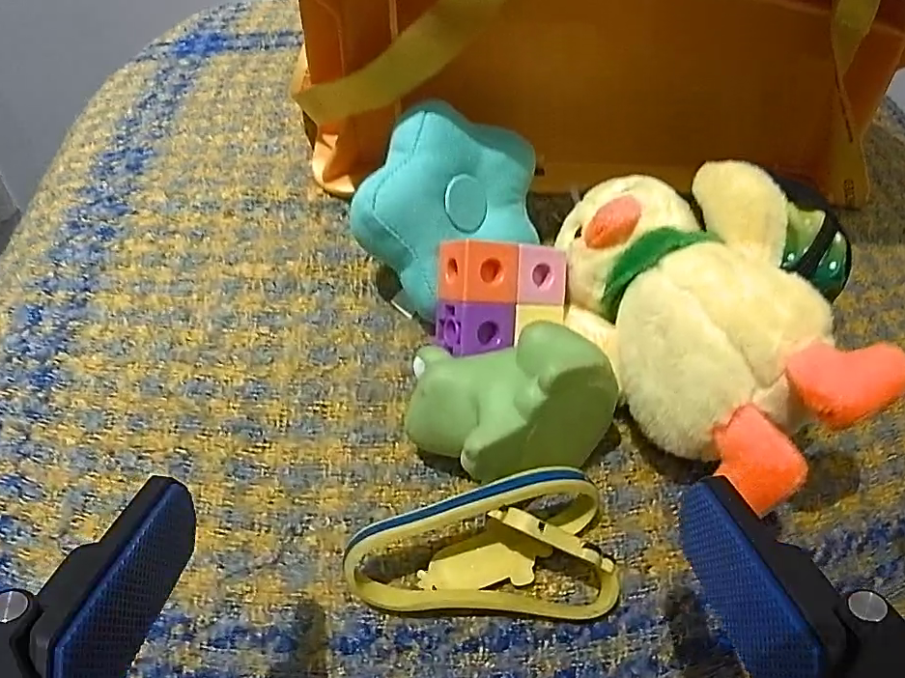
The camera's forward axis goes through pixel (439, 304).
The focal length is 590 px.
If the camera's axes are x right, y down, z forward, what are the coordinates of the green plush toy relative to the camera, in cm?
(2.4, 2.3, 14.8)
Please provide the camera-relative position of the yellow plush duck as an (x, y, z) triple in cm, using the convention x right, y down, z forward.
(7.8, 0.8, 15.1)
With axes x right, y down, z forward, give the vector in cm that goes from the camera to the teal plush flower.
(0.5, -4.8, 20.6)
